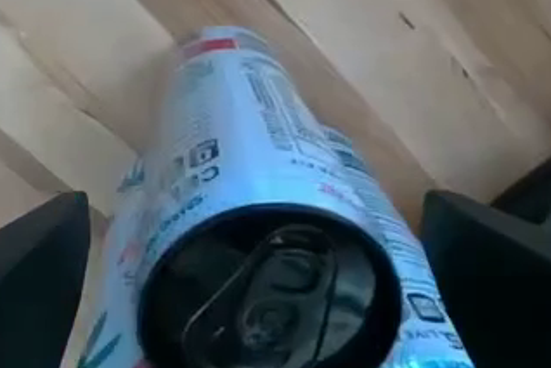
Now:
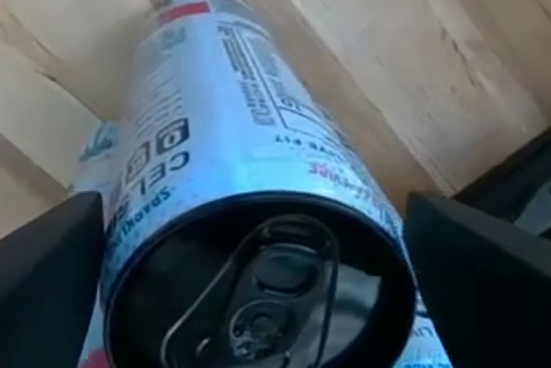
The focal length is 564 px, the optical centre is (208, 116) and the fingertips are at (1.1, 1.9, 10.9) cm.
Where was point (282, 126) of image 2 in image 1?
[298, 152]
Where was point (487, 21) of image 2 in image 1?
[494, 49]
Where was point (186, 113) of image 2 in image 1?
[215, 135]
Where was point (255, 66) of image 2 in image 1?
[276, 99]
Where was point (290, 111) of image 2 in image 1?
[304, 141]
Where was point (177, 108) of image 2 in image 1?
[207, 130]
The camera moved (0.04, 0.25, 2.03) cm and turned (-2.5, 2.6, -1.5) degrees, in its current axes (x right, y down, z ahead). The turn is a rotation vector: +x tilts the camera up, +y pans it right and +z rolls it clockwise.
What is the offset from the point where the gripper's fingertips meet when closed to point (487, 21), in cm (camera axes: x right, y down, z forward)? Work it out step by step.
In image 1: (494, 49)
Lens distortion: small
Corrected for the turn = (494, 49) rotated by (2.5, -2.6, 1.5) degrees = (466, 33)
Parallax in x = 466 - 487 = -21 px
Pixels from centre = 466 - 208 = 258 px
Depth = (focal length * move right - pixels from centre * move ahead) / parallax = (564 * 0.04 - 258 * 2.03) / (-21) = (22.56 - 523.74) / (-21) = -501.18 / (-21) = 23.9 cm
Right of the camera = (x - centre x) * depth / focal length = (487 - 208) * 23.9 / 564 = 11.8 cm
Down from the camera = (y - centre y) * depth / focal length = (21 - 116) * 23.9 / 564 = -4.0 cm
From the fingertips = (right, down, depth) - fingertips = (11.8, -4.0, 23.9) - (1.1, 1.9, 10.9) = (10.7, -5.9, 13.0) cm
Would closing now pinch that exact spot? no
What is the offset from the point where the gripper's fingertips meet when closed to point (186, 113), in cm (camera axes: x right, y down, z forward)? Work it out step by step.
In image 1: (215, 135)
Lens distortion: small
Corrected for the turn = (215, 135) rotated by (2.5, -2.6, 1.5) degrees = (189, 110)
Parallax in x = 189 - 186 = 3 px, too small to triangulate
Depth by eye ≈ 11.6 cm
Right of the camera = (x - centre x) * depth / focal length = (186 - 208) * 11.6 / 564 = -0.5 cm
Down from the camera = (y - centre y) * depth / focal length = (113 - 116) * 11.6 / 564 = -0.1 cm
From the fingertips = (right, down, depth) - fingertips = (-0.5, -0.1, 11.6) - (1.1, 1.9, 10.9) = (-1.6, -2.0, 0.7) cm
Would closing now pinch that exact spot? maybe
